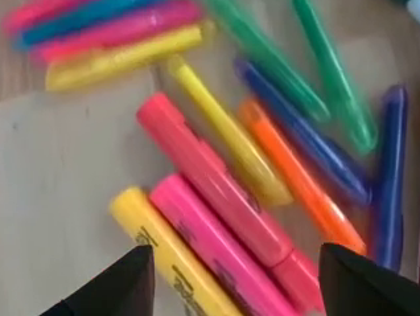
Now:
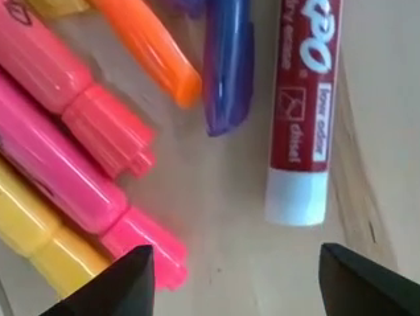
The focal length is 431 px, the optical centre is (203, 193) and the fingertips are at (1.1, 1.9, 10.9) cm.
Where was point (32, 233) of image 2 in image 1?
out of view
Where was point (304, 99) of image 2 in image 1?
out of view
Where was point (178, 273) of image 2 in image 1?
out of view
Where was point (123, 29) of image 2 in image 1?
[315, 214]
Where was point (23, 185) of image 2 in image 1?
[242, 314]
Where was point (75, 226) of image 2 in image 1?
out of view
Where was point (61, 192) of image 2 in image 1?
out of view
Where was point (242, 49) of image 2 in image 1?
[396, 232]
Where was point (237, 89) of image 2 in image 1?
[393, 257]
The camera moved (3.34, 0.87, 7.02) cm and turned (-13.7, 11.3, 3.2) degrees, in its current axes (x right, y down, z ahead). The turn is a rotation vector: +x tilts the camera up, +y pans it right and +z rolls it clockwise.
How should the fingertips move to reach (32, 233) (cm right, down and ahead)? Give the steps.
In image 1: out of view, so can't triangulate
Estimated depth: about 12.6 cm
Right of the camera = (x - centre x) * depth / focal length = (32 - 203) * 12.6 / 431 = -5.0 cm
Down from the camera = (y - centre y) * depth / focal length = (233 - 193) * 12.6 / 431 = 1.2 cm
From the fingertips = (right, down, depth) - fingertips = (-5.0, 1.2, 12.6) - (1.1, 1.9, 10.9) = (-6.1, -0.7, 1.7) cm
Would the fingertips close on that exact spot? no
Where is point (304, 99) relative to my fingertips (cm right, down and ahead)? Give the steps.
In image 1: out of view, so can't triangulate
Estimated depth: about 12.0 cm
Right of the camera = (x - centre x) * depth / focal length = (304 - 203) * 12.0 / 431 = 2.8 cm
Down from the camera = (y - centre y) * depth / focal length = (99 - 193) * 12.0 / 431 = -2.6 cm
From the fingertips = (right, down, depth) - fingertips = (2.8, -2.6, 12.0) - (1.1, 1.9, 10.9) = (1.7, -4.5, 1.1) cm
Would the fingertips close on that exact spot? no
